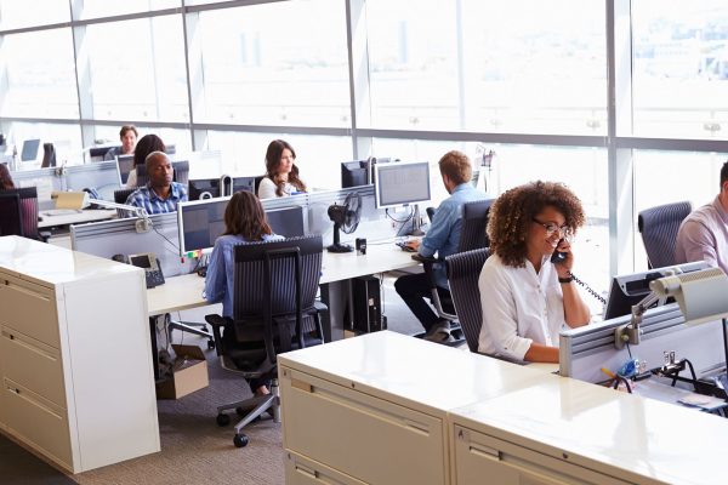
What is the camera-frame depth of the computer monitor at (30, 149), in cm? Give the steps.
Edges: (30, 139), (30, 161)
Physical span parallel to the image plane ≈ 26.0 cm
Span in the image = 161 − 139 = 22 px
Focal length ≈ 1010 px
Depth = focal length × physical span ÷ span in the image = 1010 × 26.0 ÷ 22 = 1193.6 cm
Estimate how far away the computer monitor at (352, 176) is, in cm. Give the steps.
Edges: (354, 160), (354, 187)
Physical span parallel to the image plane ≈ 18.0 cm
Span in the image = 187 − 160 = 27 px
Depth = focal length × physical span ÷ span in the image = 1010 × 18.0 ÷ 27 = 673.3 cm
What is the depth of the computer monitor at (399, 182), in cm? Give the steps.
Edges: (374, 184), (430, 184)
Physical span parallel to the image plane ≈ 36.1 cm
Span in the image = 430 − 374 = 56 px
Depth = focal length × physical span ÷ span in the image = 1010 × 36.1 ÷ 56 = 651.1 cm
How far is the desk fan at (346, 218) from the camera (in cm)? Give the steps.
Edges: (348, 194), (348, 252)
Physical span parallel to the image plane ≈ 35.4 cm
Span in the image = 252 − 194 = 58 px
Depth = focal length × physical span ÷ span in the image = 1010 × 35.4 ÷ 58 = 616.4 cm
